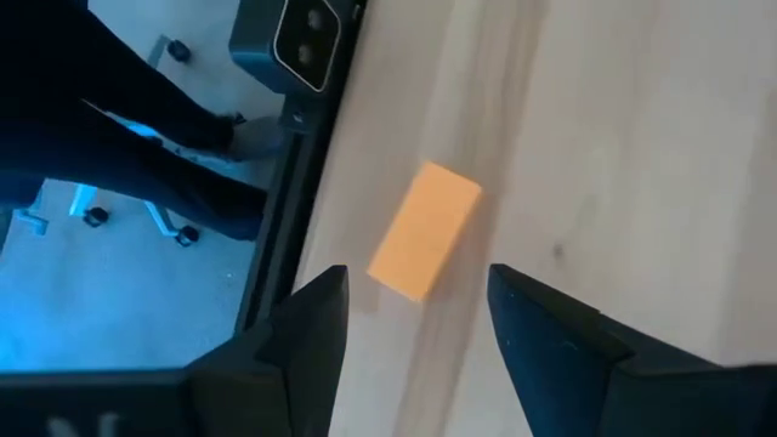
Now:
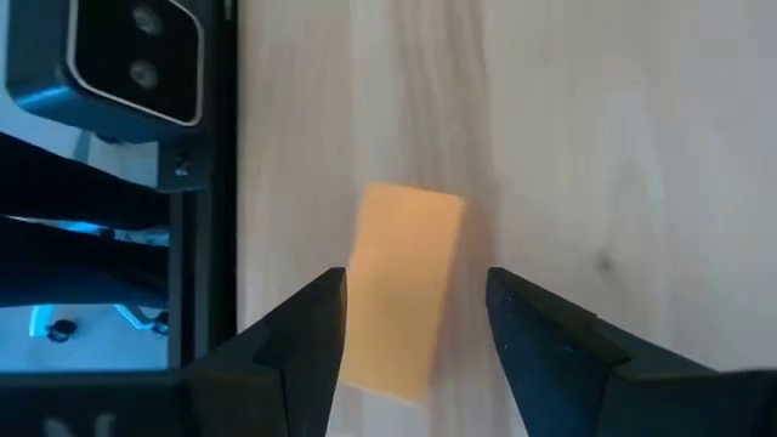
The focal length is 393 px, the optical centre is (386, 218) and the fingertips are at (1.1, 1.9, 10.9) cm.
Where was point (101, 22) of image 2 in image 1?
[293, 18]
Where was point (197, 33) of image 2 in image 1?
[337, 30]
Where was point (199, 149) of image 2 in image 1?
[312, 105]
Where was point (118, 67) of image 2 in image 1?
[294, 47]
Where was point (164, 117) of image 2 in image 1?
[307, 84]
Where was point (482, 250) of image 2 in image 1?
[484, 223]
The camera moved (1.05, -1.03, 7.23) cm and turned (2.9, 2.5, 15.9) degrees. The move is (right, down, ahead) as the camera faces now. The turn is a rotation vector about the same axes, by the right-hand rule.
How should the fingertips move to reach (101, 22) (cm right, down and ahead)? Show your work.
In image 1: (293, 18)
Lens distortion: small
With the camera's turn undone = (293, 18) rotated by (-2.9, -2.5, -15.9) degrees = (229, 74)
Parallax in x = 229 − 101 = 128 px
Pixels from centre = 229 − 386 = -157 px
Depth = (focal length × move right − pixels from centre × move ahead) ÷ parallax = (393 × 1.05 − (-157) × 7.23) ÷ 128 = (412.65 − (-1135.11)) ÷ 128 = 1547.76 ÷ 128 = 12.1 cm
Right of the camera = (x − centre x) × depth ÷ focal length = (101 − 386) × 12.1 ÷ 393 = -8.8 cm
Down from the camera = (y − centre y) × depth ÷ focal length = (22 − 218) × 12.1 ÷ 393 = -6.0 cm
Offset = (right, down, depth) − fingertips = (-8.8, -6.0, 12.1) − (1.1, 1.9, 10.9) = (-9.9, -7.9, 1.2) cm
Between the fingers? no
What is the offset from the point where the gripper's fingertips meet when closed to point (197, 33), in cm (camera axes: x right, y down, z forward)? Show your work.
In image 1: (337, 30)
Lens distortion: small
With the camera's turn undone = (337, 30) rotated by (-2.9, -2.5, -15.9) degrees = (274, 75)
Parallax in x = 274 − 197 = 77 px
Pixels from centre = 274 − 386 = -112 px
Depth = (focal length × move right − pixels from centre × move ahead) ÷ parallax = (393 × 1.05 − (-112) × 7.23) ÷ 77 = (412.65 − (-809.76)) ÷ 77 = 1222.41 ÷ 77 = 15.9 cm
Right of the camera = (x − centre x) × depth ÷ focal length = (197 − 386) × 15.9 ÷ 393 = -7.6 cm
Down from the camera = (y − centre y) × depth ÷ focal length = (33 − 218) × 15.9 ÷ 393 = -7.5 cm
Offset = (right, down, depth) − fingertips = (-7.6, -7.5, 15.9) − (1.1, 1.9, 10.9) = (-8.7, -9.4, 5.0) cm
Between the fingers? no
